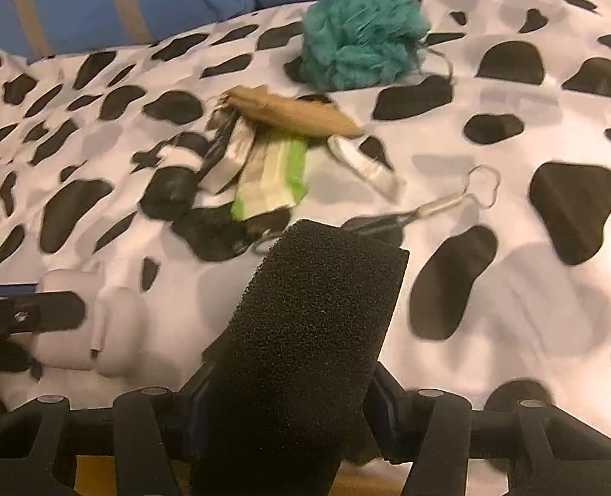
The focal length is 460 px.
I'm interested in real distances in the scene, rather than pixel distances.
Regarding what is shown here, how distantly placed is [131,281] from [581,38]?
1.516ft

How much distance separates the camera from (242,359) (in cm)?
11.3

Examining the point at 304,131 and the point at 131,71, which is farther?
the point at 131,71

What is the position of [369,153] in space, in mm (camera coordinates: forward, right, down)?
(378, 52, -77)

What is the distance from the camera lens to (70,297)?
7.86 inches

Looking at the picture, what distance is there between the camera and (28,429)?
0.075m

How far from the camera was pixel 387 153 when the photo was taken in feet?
1.216

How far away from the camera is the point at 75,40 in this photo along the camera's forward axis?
2.301ft

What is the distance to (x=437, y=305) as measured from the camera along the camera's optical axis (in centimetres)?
26.9

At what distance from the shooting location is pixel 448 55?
432 millimetres

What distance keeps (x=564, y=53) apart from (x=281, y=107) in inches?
10.65

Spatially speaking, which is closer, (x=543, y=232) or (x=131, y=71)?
(x=543, y=232)

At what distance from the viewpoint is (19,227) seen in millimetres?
440

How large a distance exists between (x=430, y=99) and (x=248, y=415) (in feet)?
1.171

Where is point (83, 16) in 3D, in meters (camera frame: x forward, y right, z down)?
(0.666, -0.371, -0.395)

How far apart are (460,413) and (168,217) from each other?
340 mm

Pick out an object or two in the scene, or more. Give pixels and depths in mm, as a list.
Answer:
- cow-print duvet (583,264): 250 mm
- black foam sponge (300,358): 114 mm

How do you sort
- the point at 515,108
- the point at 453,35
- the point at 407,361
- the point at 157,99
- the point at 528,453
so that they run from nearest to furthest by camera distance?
the point at 528,453, the point at 407,361, the point at 515,108, the point at 453,35, the point at 157,99
